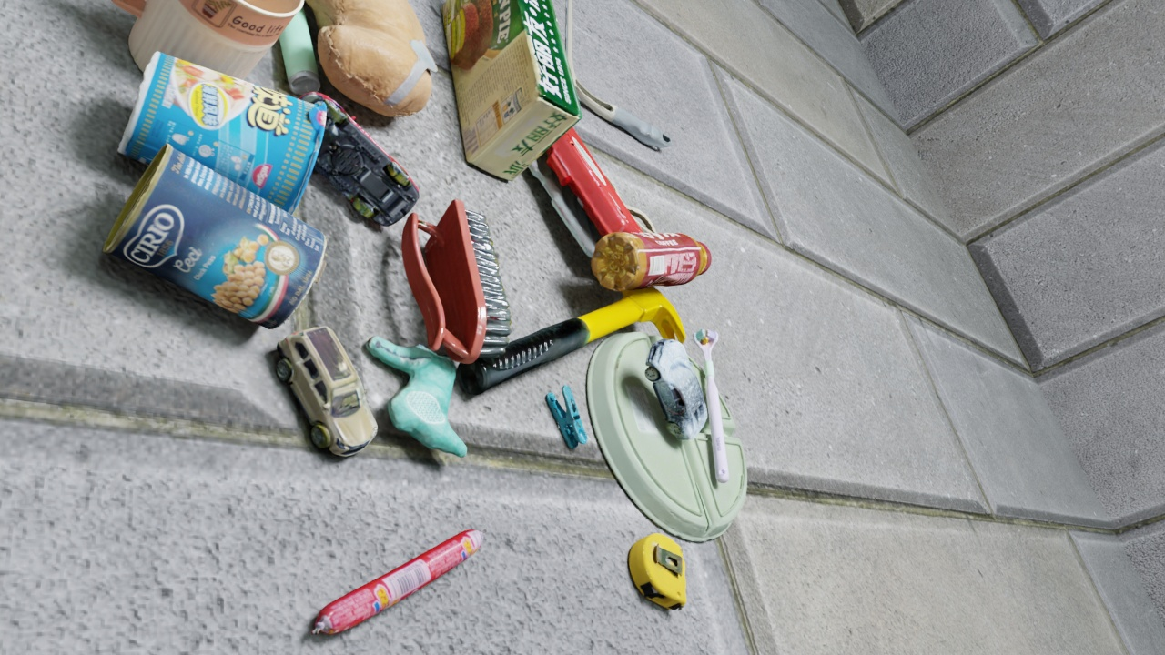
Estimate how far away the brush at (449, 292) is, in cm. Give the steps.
Edge pixels: (450, 202), (494, 357)
Actual size across the view ≈ 12.9 cm
Size in pixels = √((494 − 450)² + (357 − 202)²) = 161 px
Focal length ≈ 840 px
Distance = focal length × actual size / size in pixels = 840 × 12.9 / 161 = 67.3 cm
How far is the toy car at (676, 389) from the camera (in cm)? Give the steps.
Edge pixels: (657, 340), (697, 435)
Actual size across the view ≈ 9.9 cm
Size in pixels = √((697 − 657)² + (435 − 340)²) = 103 px
Distance = focal length × actual size / size in pixels = 840 × 9.9 / 103 = 80.7 cm
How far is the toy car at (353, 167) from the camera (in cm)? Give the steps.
Edge pixels: (301, 97), (412, 208)
Actual size across the view ≈ 12.7 cm
Size in pixels = √((412 − 301)² + (208 − 97)²) = 157 px
Distance = focal length × actual size / size in pixels = 840 × 12.7 / 157 = 67.9 cm
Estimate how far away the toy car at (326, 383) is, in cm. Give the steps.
Edge pixels: (295, 332), (358, 452)
Actual size across the view ≈ 9.1 cm
Size in pixels = √((358 − 295)² + (452 − 332)²) = 136 px
Distance = focal length × actual size / size in pixels = 840 × 9.1 / 136 = 56.2 cm
